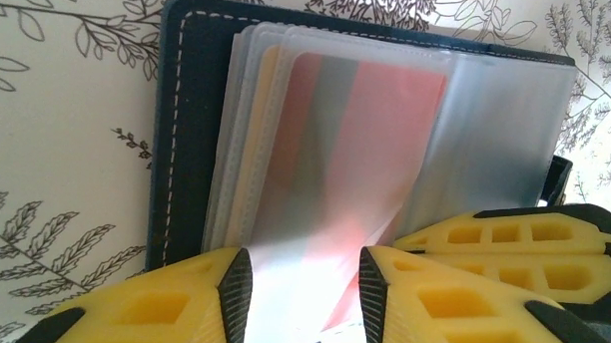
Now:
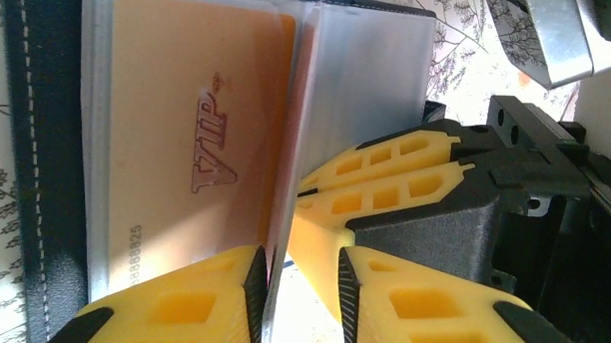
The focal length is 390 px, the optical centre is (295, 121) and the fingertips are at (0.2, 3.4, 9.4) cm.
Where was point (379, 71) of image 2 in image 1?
[508, 122]
